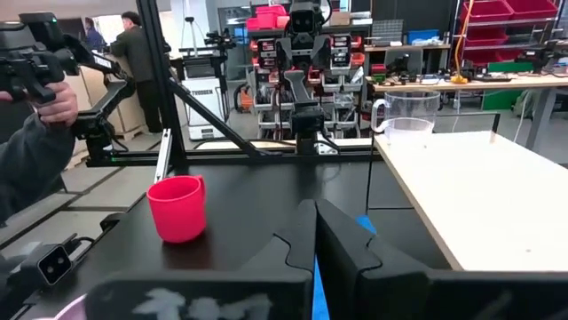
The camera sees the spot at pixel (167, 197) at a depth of 49.7 cm.
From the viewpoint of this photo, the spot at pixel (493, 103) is 389.5 cm away.
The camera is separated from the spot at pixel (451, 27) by 353.4 cm.
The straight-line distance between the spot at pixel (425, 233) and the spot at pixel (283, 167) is 37.7 cm.
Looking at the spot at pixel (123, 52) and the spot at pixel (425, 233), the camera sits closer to the spot at pixel (425, 233).
